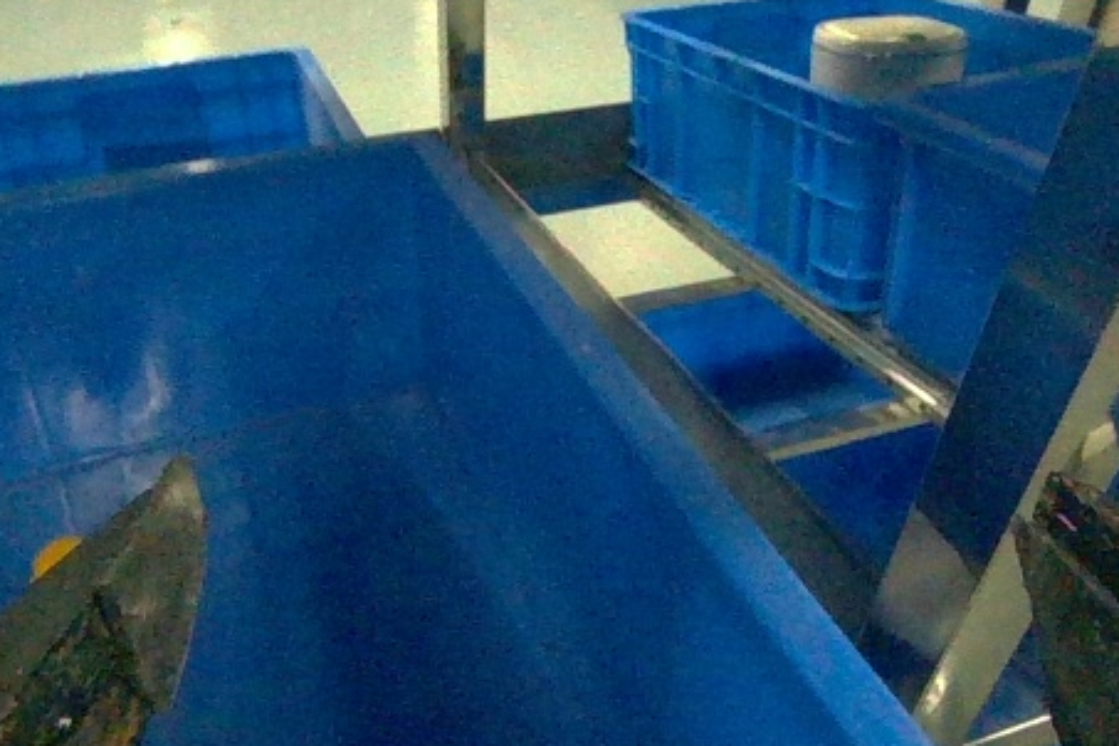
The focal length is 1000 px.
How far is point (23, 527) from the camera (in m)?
0.55
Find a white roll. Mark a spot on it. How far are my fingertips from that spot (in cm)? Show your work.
Where the fingertips would meet: at (605, 528), depth ≈ 10.0 cm
White roll: at (885, 55), depth ≈ 91.2 cm
Forward = object depth - fingertip depth = 91.2 - 10.0 = 81.2 cm
Right of the fingertips ≈ 32.7 cm
Down from the fingertips ≈ -25.0 cm
Straight-line distance = √(forward² + right² + down²) = √(81.2² + 32.7² + (-25.0)²) = 91.0 cm
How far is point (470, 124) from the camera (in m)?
1.00
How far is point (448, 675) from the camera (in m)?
0.46
